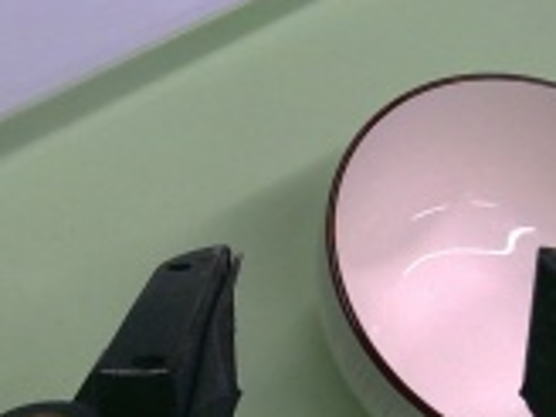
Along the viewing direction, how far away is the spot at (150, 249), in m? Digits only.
0.291
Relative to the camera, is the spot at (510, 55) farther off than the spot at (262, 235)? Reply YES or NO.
YES
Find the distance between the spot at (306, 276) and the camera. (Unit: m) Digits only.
0.290
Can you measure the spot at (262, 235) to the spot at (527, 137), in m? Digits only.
0.108
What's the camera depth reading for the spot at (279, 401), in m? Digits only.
0.267
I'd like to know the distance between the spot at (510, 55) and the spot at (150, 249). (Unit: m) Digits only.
0.205
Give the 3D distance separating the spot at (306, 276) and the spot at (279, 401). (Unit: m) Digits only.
0.051
